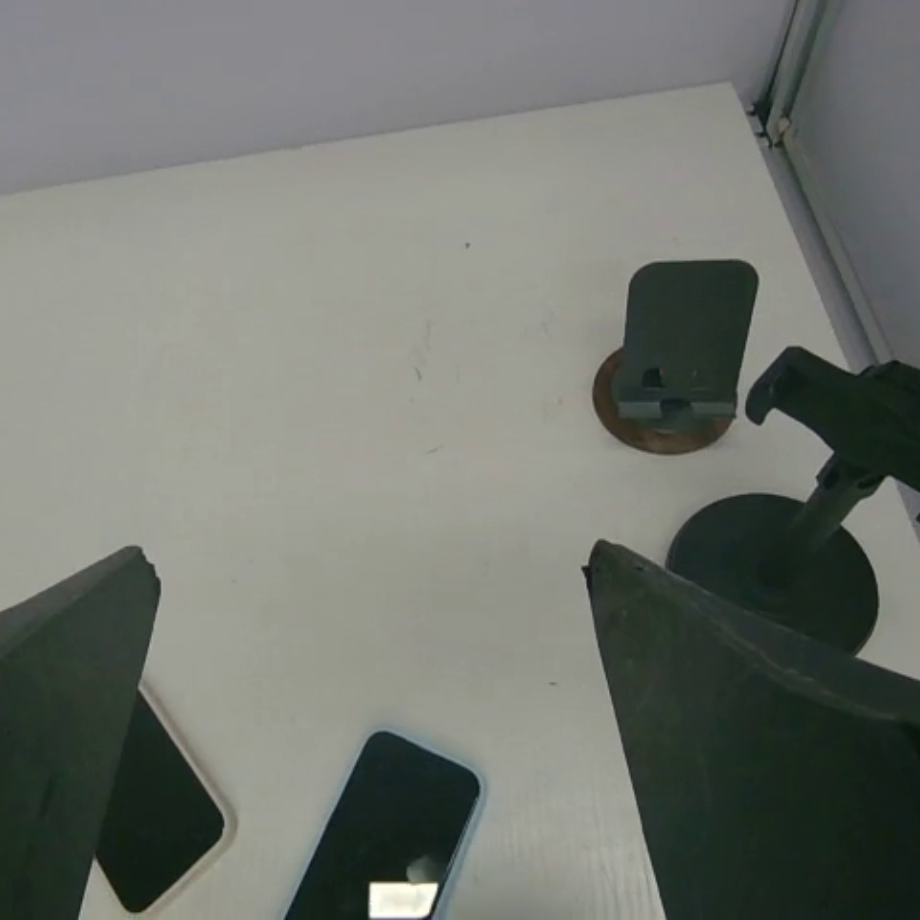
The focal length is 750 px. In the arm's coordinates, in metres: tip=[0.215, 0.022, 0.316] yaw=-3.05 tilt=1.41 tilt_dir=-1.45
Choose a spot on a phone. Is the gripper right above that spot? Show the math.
Phone: at (386, 853)
Spot straight below the gripper: (469, 777)
Error right in the picture ≈ -0.046 m
Error up in the picture ≈ -0.037 m
Picture right, in the arm's axes = (cos(yaw), sin(yaw)) = (cos(-3.05), sin(-3.05)) = (-0.996, -0.091)
Picture up, in the arm's axes = (-sin(yaw), cos(yaw)) = (0.091, -0.996)
Move = error right × picture right + error up × picture up = -0.046 × (-0.996, -0.091) + (-0.037) × (0.091, -0.996) = (0.042, 0.041) m
New position = tip + move = (0.215, 0.022) + (0.042, 0.041) = (0.257, 0.063) m
Length of the move = √(0.042² + 0.041²) = 0.059 m
Lined up (within 0.02 m)? 0.059 ≥ 0.02, so no
